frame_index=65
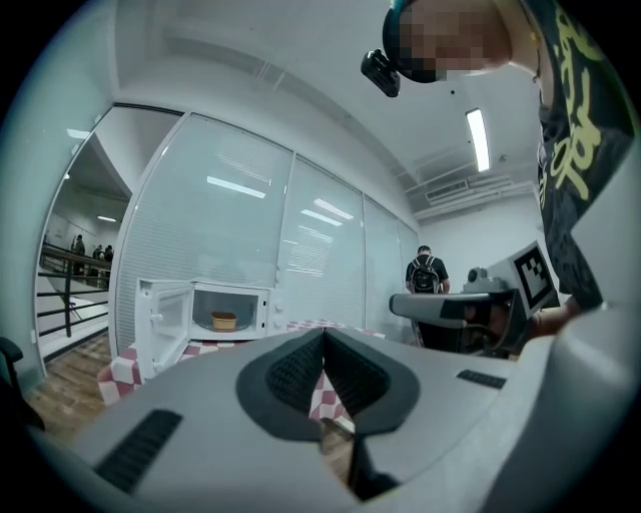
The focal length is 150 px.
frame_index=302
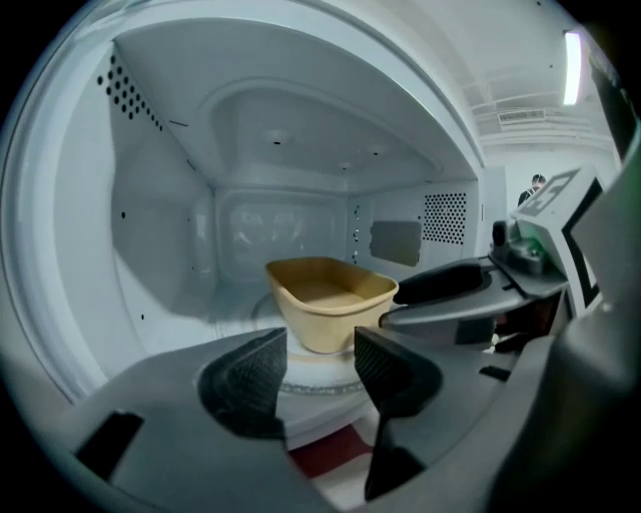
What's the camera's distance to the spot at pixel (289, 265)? 24 centimeters
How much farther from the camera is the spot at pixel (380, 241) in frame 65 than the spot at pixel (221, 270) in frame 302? 184 centimeters
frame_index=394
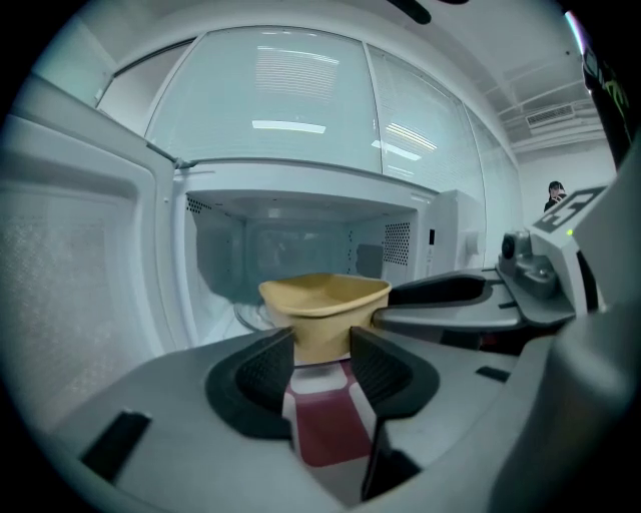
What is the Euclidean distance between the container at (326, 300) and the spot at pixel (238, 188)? 16 centimeters
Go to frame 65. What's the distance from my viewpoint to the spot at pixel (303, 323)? 110 centimeters
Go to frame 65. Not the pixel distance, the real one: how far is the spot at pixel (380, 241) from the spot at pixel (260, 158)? 179 centimeters
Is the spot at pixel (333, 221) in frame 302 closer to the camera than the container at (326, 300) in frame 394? no
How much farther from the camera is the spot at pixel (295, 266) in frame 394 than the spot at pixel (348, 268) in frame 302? 22 centimeters
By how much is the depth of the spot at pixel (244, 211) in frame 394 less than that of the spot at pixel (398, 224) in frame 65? 233 centimeters
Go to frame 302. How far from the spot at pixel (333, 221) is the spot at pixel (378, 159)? 19 centimeters
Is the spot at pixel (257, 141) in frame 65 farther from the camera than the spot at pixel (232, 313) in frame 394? yes
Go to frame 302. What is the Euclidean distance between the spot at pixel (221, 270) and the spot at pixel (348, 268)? 23 centimeters
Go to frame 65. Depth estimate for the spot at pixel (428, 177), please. 271 centimeters
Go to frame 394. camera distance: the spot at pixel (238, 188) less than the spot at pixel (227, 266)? yes
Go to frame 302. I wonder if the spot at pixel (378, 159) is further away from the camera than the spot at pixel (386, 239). no
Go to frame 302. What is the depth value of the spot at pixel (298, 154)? 17 centimeters
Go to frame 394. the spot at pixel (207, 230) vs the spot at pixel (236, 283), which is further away the spot at pixel (236, 283)
